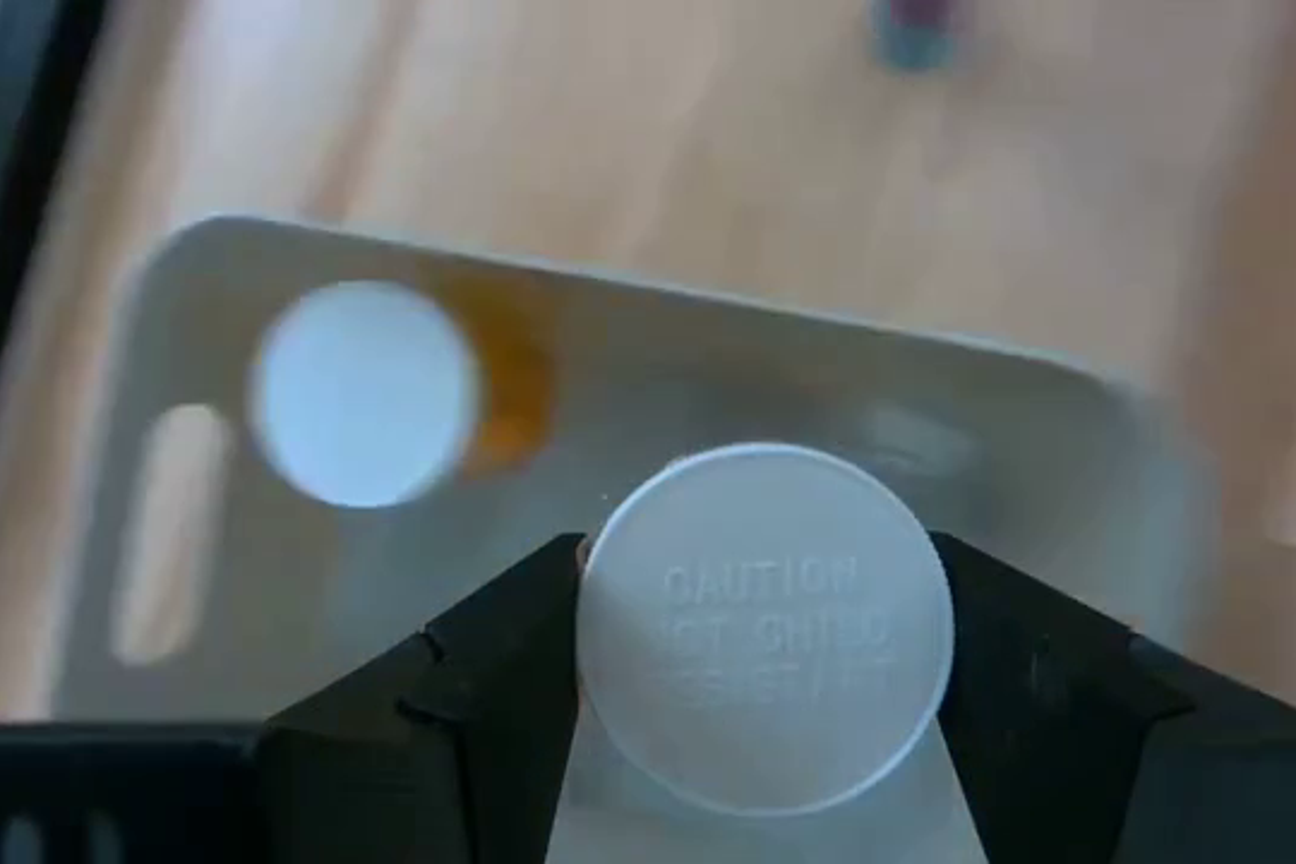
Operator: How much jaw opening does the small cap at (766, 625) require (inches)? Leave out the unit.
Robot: 1.7
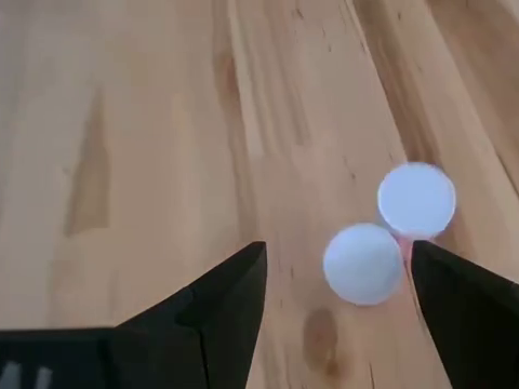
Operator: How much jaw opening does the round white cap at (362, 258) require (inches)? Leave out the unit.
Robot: 1.0
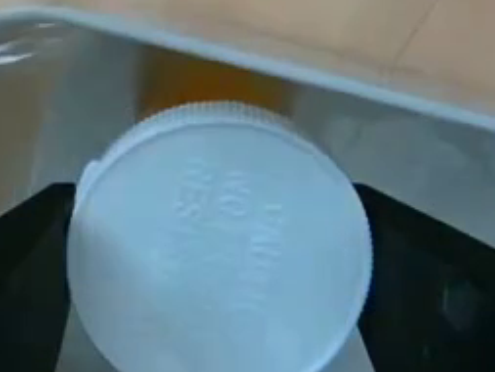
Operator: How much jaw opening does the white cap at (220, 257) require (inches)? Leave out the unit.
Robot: 1.7
